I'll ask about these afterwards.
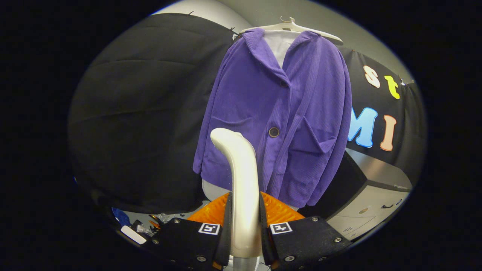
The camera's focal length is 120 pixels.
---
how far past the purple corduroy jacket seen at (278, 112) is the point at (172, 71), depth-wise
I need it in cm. 31.8 cm
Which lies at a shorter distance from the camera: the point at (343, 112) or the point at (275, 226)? The point at (275, 226)
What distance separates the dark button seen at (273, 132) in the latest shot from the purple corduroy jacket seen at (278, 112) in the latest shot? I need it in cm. 4.5 cm
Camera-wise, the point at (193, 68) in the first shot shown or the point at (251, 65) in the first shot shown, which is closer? The point at (251, 65) in the first shot shown
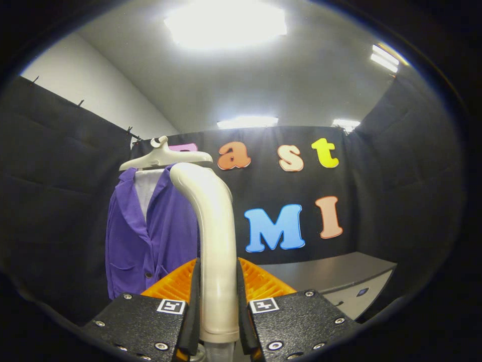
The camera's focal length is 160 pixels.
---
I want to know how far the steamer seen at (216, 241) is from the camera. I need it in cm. 12.1 cm
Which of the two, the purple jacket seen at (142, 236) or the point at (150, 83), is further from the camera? The point at (150, 83)
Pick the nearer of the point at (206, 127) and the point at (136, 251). The point at (136, 251)
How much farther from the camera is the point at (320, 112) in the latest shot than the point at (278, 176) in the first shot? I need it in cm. 256.8 cm
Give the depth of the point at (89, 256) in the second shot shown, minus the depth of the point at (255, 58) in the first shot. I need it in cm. 32.7 cm
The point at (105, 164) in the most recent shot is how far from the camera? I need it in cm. 89.2 cm
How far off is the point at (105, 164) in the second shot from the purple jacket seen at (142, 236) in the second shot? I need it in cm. 93.8 cm
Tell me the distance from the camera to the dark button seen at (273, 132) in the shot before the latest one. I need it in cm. 23.9 cm
